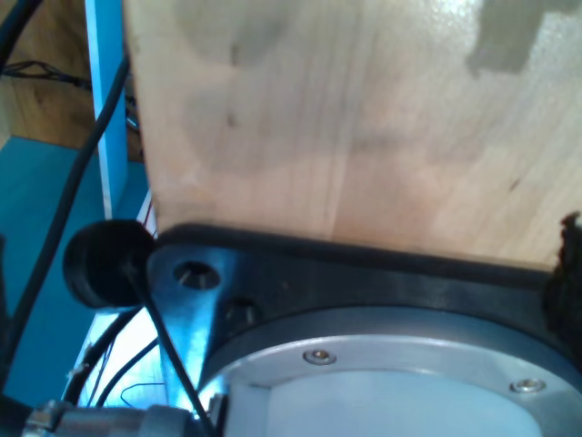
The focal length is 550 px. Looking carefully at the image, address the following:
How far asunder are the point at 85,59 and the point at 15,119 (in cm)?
29.6

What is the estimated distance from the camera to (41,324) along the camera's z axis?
1.164 metres

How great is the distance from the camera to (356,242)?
0.127 metres

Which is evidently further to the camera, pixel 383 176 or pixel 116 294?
pixel 116 294

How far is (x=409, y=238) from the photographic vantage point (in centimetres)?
12.4

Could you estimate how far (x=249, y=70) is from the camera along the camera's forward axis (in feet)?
0.316

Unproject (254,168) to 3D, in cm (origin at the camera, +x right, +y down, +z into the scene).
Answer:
(-0.7, -1.1, 11.3)

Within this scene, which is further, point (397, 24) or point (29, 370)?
point (29, 370)

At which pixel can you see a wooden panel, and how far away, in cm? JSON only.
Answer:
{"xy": [364, 119], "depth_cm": 10.2}

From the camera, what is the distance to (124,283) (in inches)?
5.52

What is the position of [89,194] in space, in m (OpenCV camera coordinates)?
(-0.460, -0.064, 1.285)

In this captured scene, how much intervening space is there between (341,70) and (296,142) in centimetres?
1.8

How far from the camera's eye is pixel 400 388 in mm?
136

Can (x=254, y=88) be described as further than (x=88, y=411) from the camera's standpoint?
No

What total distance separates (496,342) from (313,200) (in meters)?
0.057

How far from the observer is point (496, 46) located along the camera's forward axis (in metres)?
0.090

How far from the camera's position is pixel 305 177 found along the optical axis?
11.4 cm

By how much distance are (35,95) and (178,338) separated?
123.6 cm
